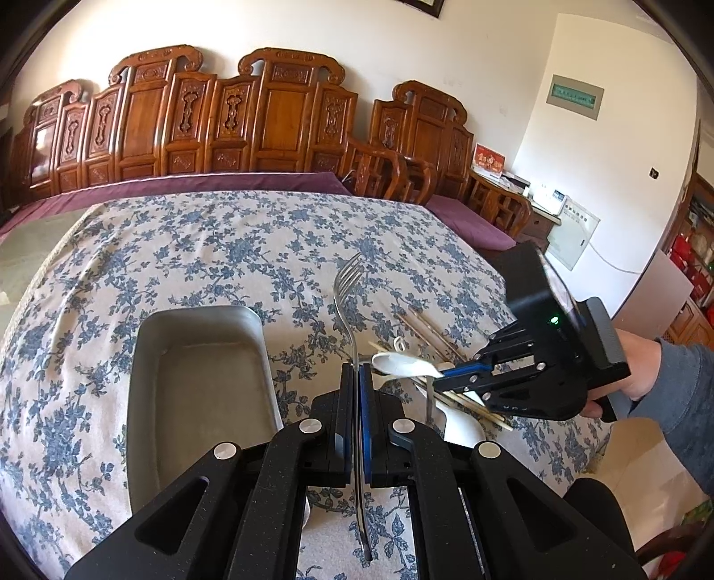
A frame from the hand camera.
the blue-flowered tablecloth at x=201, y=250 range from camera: 38.7 cm
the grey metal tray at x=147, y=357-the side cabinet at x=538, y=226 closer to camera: the grey metal tray
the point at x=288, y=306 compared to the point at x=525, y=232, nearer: the point at x=288, y=306
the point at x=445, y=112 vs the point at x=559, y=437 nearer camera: the point at x=559, y=437
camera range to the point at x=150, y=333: 20.4 cm
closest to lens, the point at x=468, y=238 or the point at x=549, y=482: the point at x=549, y=482
